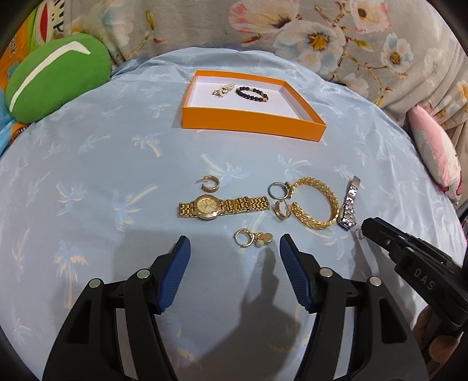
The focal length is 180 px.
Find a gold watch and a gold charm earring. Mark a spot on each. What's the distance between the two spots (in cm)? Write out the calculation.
Gold watch: at (207, 207), depth ~ 14.4 cm
Gold charm earring: at (210, 178), depth ~ 16.8 cm
Difference across the image ~ 2.5 cm
Depth difference = 16.8 - 14.4 = 2.4 cm
Total distance = sqrt(difference across the image**2 + depth difference**2) = sqrt(2.5**2 + 2.4**2) = 3.5 cm
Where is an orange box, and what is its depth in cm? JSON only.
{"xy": [246, 119], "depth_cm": 21.9}
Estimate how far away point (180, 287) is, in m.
0.104
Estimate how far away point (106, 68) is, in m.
0.323
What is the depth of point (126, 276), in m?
0.100
